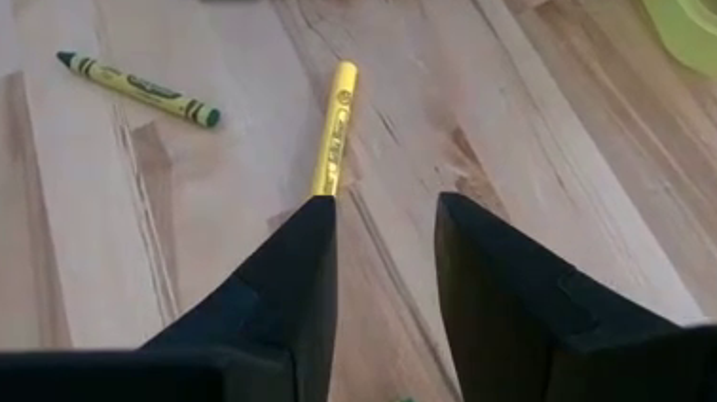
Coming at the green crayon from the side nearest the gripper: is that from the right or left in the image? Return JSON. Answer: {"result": "right"}
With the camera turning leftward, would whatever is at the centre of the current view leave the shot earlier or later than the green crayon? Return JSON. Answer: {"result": "earlier"}
